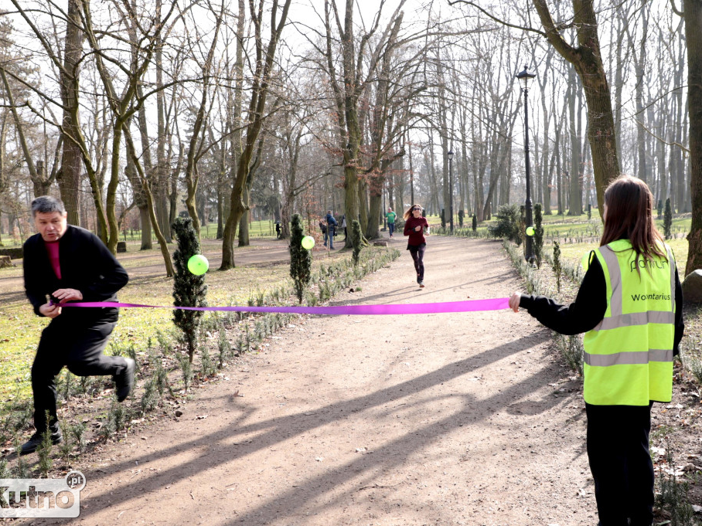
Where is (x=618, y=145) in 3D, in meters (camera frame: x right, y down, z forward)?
(19.84, -8.71, 39.35)

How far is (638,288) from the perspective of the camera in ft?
8.17

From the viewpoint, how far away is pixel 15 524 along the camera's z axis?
3.28 m

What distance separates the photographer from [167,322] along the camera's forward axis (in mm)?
9495

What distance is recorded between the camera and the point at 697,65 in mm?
8392

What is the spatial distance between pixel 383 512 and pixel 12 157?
40.1 m

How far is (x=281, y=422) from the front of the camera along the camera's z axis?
4784 mm

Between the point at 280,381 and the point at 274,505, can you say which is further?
the point at 280,381

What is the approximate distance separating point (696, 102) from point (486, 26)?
7186 millimetres

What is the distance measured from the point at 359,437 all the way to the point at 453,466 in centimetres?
87

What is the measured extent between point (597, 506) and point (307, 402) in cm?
297

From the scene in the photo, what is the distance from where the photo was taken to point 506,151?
4505cm

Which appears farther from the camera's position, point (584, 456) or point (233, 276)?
point (233, 276)

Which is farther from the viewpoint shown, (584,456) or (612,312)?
(584,456)

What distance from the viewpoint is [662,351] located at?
2.56m

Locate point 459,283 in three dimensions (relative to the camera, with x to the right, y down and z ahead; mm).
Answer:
(2490, 461, 12184)

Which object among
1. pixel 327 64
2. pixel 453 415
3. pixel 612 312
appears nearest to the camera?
pixel 612 312

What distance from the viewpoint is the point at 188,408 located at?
524cm

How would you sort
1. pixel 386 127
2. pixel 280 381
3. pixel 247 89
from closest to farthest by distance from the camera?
pixel 280 381 → pixel 247 89 → pixel 386 127

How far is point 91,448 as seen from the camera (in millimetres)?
4278

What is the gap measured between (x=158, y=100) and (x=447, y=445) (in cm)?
2121

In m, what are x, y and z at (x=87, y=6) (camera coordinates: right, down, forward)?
(-5.36, -5.23, 10.80)

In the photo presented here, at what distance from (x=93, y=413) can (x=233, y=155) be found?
27.9 metres
